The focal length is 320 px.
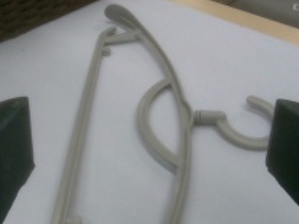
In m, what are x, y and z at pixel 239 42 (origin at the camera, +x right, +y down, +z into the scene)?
(0.115, -0.091, 0.415)

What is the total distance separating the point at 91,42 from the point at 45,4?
92 millimetres

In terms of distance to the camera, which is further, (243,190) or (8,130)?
(243,190)

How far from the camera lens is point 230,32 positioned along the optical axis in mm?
434

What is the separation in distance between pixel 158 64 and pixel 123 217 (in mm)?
196

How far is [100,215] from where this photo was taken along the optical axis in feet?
0.736

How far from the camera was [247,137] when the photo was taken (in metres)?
0.285

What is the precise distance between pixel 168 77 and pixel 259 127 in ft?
0.338

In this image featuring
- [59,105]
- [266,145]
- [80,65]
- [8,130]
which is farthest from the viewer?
[80,65]

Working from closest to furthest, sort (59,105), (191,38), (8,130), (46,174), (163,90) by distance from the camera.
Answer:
(8,130) → (46,174) → (59,105) → (163,90) → (191,38)

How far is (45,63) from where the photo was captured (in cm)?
35.7

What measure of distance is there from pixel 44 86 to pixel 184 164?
17.0 centimetres

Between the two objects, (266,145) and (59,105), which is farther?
(59,105)

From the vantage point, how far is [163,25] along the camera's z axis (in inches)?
17.29

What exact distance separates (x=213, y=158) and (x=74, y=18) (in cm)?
29.7

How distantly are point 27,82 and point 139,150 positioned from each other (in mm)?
150

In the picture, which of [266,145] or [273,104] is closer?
[266,145]

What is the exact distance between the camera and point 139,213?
0.749 feet

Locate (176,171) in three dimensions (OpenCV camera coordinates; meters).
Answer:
(0.021, 0.046, 0.254)

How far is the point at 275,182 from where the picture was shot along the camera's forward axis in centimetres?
25.7

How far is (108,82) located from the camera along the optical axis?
33.6cm

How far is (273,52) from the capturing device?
40.2cm

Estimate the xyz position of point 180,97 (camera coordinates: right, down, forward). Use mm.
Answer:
(29, -15, 318)
